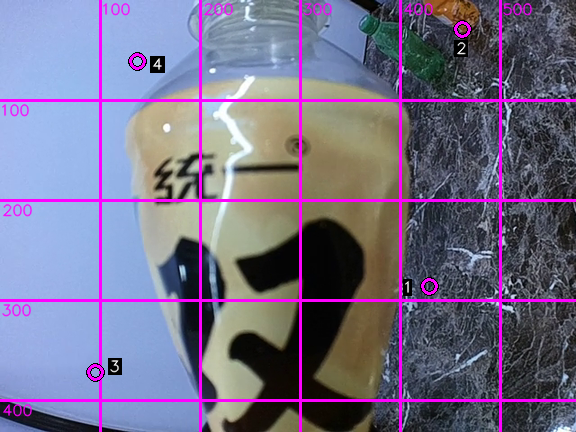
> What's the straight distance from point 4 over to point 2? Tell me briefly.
Taking depth into account, point 4 and point 2 are 605 mm apart.
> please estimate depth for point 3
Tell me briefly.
The depth of point 3 is 485 mm.
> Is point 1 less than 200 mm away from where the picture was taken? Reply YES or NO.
NO.
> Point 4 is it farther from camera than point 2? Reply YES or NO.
YES.
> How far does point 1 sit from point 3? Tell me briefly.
The segment joining point 3 and point 1 has a length of 617 mm.
